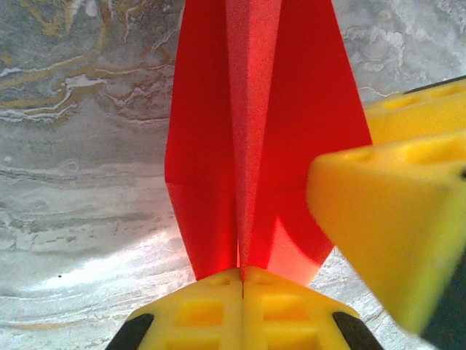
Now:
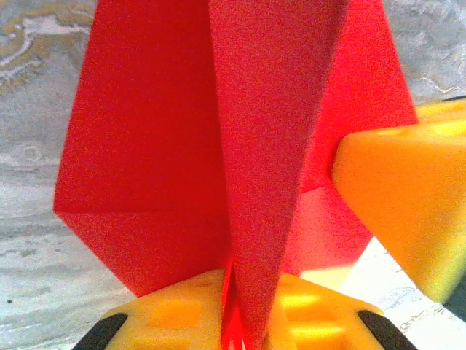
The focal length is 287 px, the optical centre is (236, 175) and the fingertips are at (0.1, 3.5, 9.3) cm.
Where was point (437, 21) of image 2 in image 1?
[368, 43]
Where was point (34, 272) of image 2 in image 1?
[76, 253]
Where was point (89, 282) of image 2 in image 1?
[115, 262]
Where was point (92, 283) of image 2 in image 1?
[117, 262]
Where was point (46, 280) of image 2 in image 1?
[85, 259]
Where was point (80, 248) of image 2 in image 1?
[108, 234]
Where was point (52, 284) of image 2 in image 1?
[89, 263]
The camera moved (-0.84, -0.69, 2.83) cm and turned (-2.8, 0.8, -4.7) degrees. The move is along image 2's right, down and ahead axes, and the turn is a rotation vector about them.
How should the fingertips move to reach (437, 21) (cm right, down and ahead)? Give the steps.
Match in image 1: (368, 43)
Lens distortion: small
With the camera's turn undone = (368, 43) rotated by (2.8, -0.8, 4.7) degrees = (377, 38)
Shift in x = 377 - 437 = -60 px
Pixels from centre = 377 - 236 = 141 px
Depth = (focal length * move right - pixels from centre * move ahead) / shift = (287 * (-0.84) - 141 * 2.83) / (-60) = (-241.08 - 399.03) / (-60) = -640.11 / (-60) = 10.7 cm
Right of the camera = (x - centre x) * depth / focal length = (437 - 236) * 10.7 / 287 = 7.5 cm
Down from the camera = (y - centre y) * depth / focal length = (21 - 175) * 10.7 / 287 = -5.7 cm
From the fingertips = (right, down, depth) - fingertips = (7.5, -5.7, 10.7) - (0.1, 3.5, 9.3) = (7.4, -9.2, 1.4) cm
Between the fingers? no
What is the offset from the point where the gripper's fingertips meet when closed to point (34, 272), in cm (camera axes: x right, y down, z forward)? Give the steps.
Match in image 1: (76, 253)
Lens distortion: small
With the camera's turn undone = (76, 253) rotated by (2.8, -0.8, 4.7) degrees = (67, 225)
Shift in y = 225 - 272 = -47 px
Pixels from centre = 225 - 175 = 50 px
Depth = (focal length * move down - pixels from centre * move ahead) / shift = (287 * (-0.69) - 50 * 2.83) / (-47) = (-198.03 - 141.5) / (-47) = -339.53 / (-47) = 7.2 cm
Right of the camera = (x - centre x) * depth / focal length = (34 - 236) * 7.2 / 287 = -5.1 cm
Down from the camera = (y - centre y) * depth / focal length = (272 - 175) * 7.2 / 287 = 2.4 cm
From the fingertips = (right, down, depth) - fingertips = (-5.1, 2.4, 7.2) - (0.1, 3.5, 9.3) = (-5.2, -1.1, -2.1) cm
Between the fingers? no
